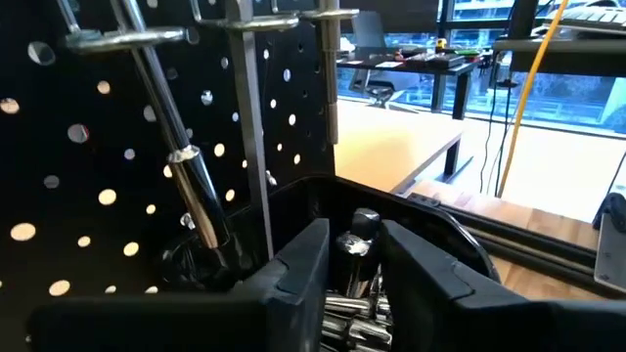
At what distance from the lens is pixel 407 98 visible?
3225 millimetres

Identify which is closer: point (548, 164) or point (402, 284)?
point (402, 284)

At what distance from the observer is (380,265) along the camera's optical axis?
99mm

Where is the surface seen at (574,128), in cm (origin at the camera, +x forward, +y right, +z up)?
(287.1, 237.6, 46.8)

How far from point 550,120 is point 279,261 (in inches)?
147.23

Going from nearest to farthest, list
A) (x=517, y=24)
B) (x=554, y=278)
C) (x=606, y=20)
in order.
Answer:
(x=554, y=278), (x=606, y=20), (x=517, y=24)

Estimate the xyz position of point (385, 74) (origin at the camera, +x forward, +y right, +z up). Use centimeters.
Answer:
(320.2, 71.2, 106.3)

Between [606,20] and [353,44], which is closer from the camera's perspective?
[606,20]

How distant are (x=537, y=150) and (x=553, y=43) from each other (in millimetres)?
2435

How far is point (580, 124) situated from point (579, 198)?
4.210 ft

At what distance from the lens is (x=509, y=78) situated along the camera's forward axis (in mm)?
828

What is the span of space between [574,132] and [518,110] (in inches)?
115.36

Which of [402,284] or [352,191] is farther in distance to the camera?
[352,191]

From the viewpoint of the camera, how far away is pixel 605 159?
2.42 meters

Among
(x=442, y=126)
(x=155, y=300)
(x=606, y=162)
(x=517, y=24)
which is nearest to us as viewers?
(x=155, y=300)

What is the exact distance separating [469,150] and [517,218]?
2100 mm

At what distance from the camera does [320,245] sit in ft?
0.27

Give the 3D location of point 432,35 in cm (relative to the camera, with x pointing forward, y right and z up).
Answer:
(308.1, 114.8, 141.1)

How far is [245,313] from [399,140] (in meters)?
0.98

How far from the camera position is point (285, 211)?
0.17m

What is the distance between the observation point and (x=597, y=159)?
2.43 m

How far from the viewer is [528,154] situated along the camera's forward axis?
2.60 m

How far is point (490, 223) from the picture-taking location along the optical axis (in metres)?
0.56
